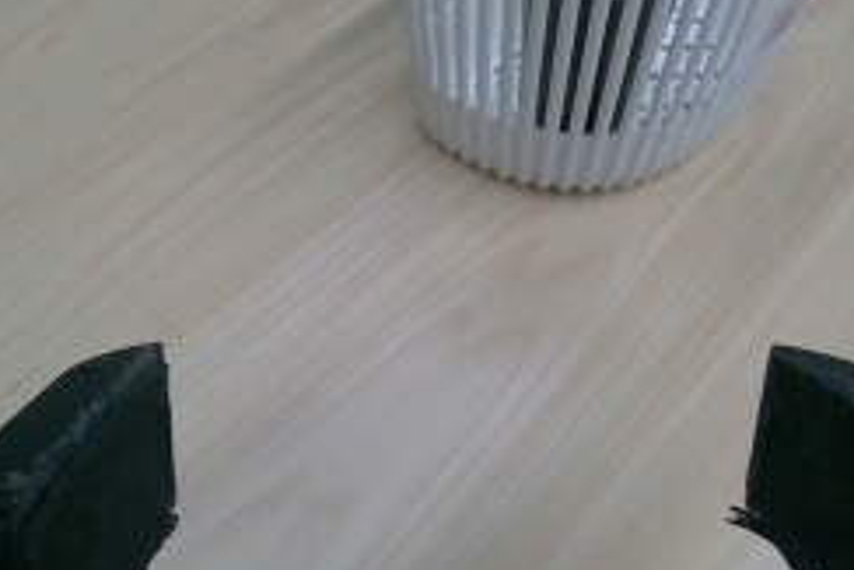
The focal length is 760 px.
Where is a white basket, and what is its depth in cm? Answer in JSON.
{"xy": [600, 22], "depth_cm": 20.3}
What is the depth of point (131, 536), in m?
0.086
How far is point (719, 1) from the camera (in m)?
0.203
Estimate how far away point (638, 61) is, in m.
0.216
